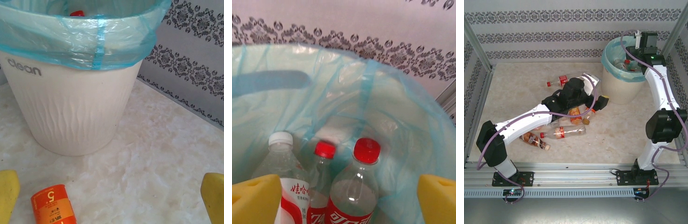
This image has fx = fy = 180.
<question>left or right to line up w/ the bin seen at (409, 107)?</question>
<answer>right</answer>
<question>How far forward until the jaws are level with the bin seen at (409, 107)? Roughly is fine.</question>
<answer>approx. 76 millimetres</answer>
